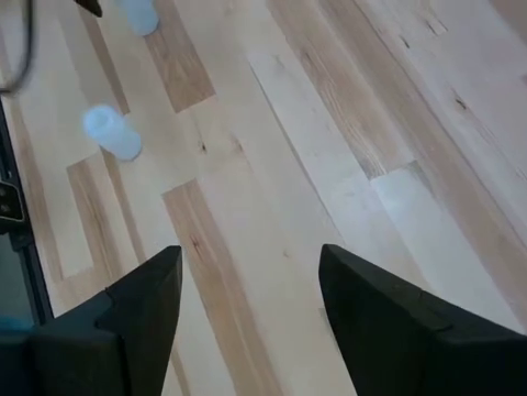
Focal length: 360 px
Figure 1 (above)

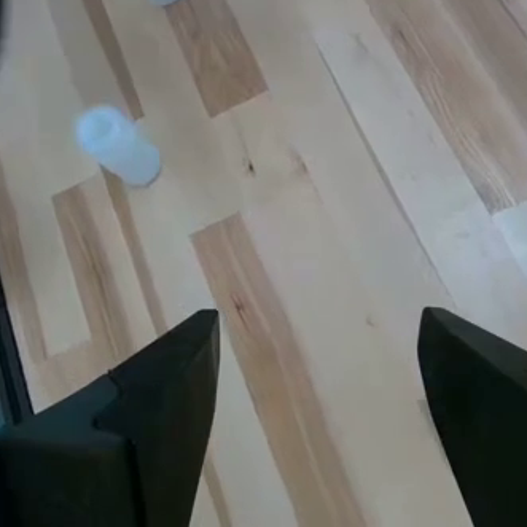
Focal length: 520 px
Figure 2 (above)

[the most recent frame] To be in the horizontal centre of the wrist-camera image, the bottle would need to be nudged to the right.
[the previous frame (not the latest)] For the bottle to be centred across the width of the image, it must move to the right.
